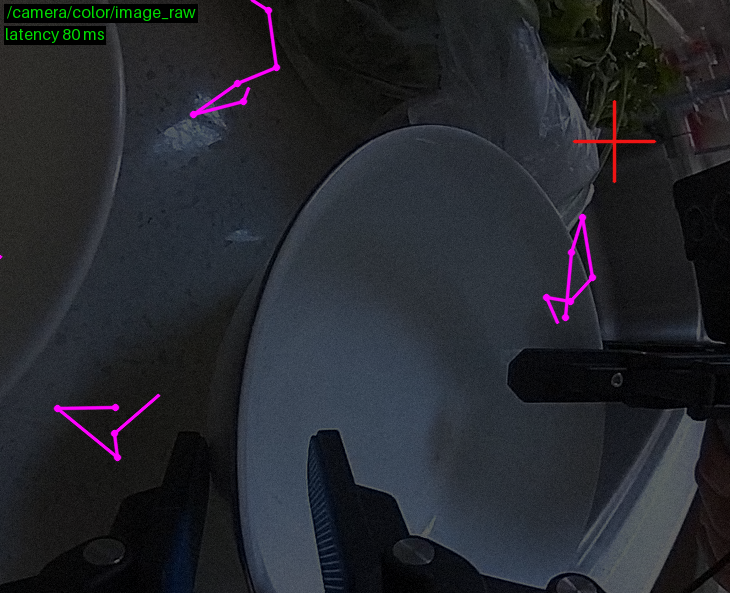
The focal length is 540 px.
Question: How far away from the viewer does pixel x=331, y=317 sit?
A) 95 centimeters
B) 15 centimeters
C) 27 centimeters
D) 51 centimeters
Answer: B

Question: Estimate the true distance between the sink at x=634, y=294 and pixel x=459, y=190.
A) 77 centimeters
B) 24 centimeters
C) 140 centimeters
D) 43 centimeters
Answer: A

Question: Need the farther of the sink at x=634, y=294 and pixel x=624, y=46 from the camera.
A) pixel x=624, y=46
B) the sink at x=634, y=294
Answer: B

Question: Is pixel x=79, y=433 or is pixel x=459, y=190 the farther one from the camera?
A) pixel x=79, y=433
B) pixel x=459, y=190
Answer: B

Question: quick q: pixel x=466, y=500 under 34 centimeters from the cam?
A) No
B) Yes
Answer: B

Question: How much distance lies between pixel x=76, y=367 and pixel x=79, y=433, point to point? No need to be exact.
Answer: 2 centimeters

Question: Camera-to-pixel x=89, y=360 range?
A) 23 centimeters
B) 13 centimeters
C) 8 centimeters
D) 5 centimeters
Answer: B

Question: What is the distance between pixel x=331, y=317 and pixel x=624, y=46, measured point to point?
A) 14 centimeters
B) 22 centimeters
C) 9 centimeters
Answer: B

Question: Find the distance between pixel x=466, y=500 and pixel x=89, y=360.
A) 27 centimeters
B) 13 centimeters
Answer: B

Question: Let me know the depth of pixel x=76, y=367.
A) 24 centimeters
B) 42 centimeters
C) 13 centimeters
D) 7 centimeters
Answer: C

